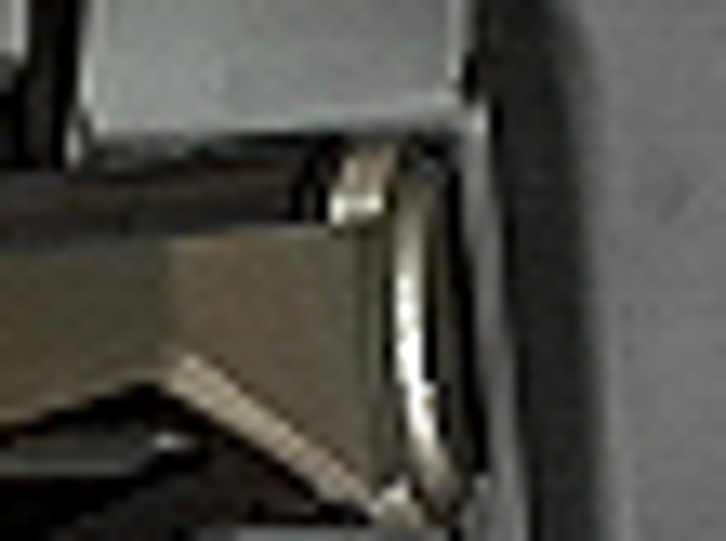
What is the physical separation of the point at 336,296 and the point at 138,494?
0.09m

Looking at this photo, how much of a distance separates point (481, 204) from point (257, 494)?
0.447 feet

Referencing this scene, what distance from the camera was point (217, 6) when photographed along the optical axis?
486mm

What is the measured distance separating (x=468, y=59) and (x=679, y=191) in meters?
0.08

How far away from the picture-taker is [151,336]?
9.57 inches

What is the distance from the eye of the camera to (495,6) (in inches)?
15.83

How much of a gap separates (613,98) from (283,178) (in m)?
0.12

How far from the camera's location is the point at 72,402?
221 millimetres

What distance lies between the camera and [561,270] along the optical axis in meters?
0.39

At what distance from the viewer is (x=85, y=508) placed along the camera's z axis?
23.0 centimetres

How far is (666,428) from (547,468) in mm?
40

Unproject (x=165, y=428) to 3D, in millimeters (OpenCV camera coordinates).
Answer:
(-41, 33, 256)

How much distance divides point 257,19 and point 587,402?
204mm

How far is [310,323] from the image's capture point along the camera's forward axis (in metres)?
0.30

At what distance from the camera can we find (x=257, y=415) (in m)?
0.28

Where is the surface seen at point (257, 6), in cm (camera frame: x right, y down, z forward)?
(-4.3, -10.7, 47.5)

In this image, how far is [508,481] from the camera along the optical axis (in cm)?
38.0

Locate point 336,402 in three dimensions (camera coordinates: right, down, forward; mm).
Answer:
(-6, 33, 305)
